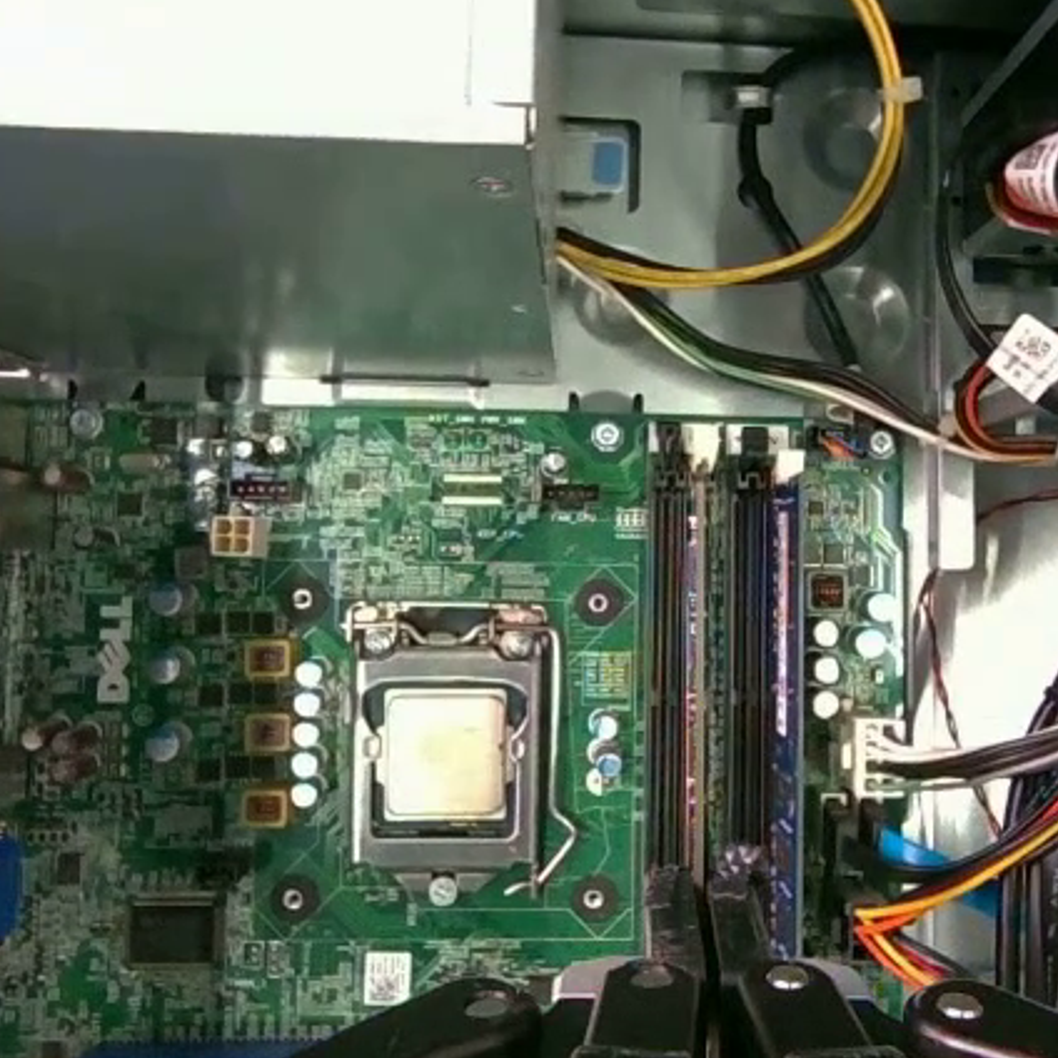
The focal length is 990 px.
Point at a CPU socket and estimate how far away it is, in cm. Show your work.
Pixel: (452, 674)
Opposite edges: (452, 605), (452, 874)
Apparent size = 874 - 605 = 269 px
Real size ≈ 6.7 cm
Distance = focal length × real size / apparent size = 990 × 6.7 / 269 = 24.7 cm
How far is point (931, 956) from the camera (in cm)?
22.1
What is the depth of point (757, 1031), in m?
0.09
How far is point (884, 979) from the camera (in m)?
0.25
